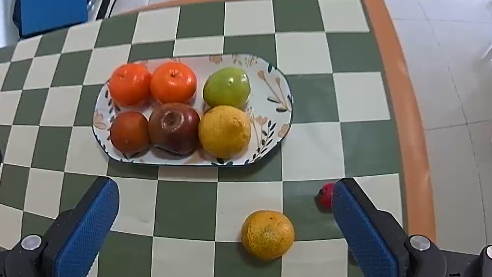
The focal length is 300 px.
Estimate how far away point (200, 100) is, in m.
0.411
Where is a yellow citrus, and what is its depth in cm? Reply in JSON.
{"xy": [267, 231], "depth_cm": 28.0}
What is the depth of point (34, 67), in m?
0.512
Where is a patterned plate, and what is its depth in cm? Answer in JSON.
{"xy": [270, 103], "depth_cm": 39.0}
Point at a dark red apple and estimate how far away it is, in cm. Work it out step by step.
Location: (174, 123)
Endpoints: (147, 127), (197, 129)
Apparent span = sqrt((197 - 147)^2 + (129 - 127)^2) = 50 px
Physical span ≈ 6.0 cm
Distance = focal length * physical span / apparent span = 300 * 6.0 / 50 = 36.0 cm
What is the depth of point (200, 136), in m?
0.338
